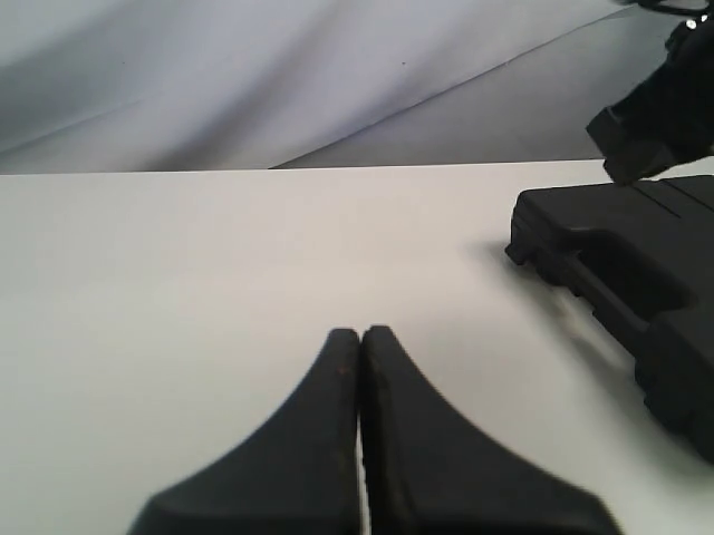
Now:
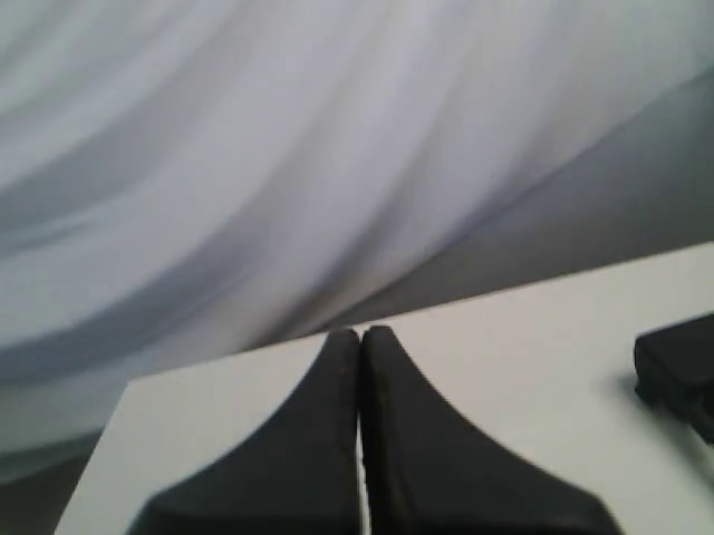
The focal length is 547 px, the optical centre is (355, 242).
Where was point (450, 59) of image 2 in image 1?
out of view
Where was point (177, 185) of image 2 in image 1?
out of view
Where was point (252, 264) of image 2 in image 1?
[107, 102]
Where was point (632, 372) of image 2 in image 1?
[504, 242]
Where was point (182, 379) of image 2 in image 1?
out of view
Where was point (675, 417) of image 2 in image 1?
[542, 280]
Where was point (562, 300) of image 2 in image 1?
[447, 181]
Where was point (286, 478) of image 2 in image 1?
on the gripper
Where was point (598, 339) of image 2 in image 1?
[476, 214]
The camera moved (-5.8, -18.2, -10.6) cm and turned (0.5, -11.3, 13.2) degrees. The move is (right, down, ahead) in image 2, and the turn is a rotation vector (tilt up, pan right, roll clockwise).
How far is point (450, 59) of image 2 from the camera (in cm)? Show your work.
Match in image 1: out of view, so can't triangulate
Estimated depth ≈ 88.5 cm
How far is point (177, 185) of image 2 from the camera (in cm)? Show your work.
Match in image 1: out of view, so can't triangulate
Estimated depth ≈ 95.8 cm
